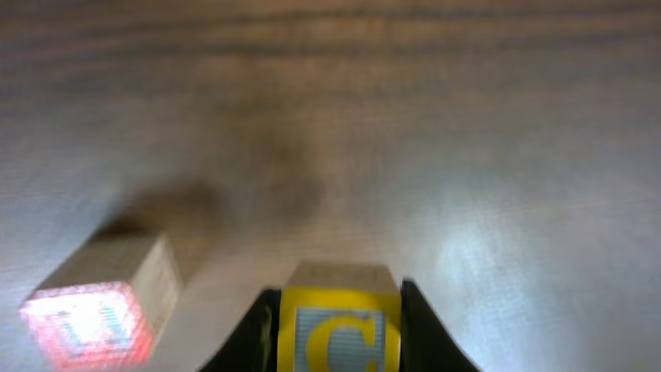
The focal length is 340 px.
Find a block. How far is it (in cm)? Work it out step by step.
Pixel: (341, 304)
Endpoints: (280, 317), (400, 317)
Size in pixels = 400 - 280 = 120 px
Actual size: about 2.9 cm
Depth = focal length * actual size / size in pixels = 340 * 2.9 / 120 = 8.2 cm
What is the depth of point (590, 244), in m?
0.150
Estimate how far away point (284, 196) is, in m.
0.129
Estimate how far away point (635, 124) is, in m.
0.129
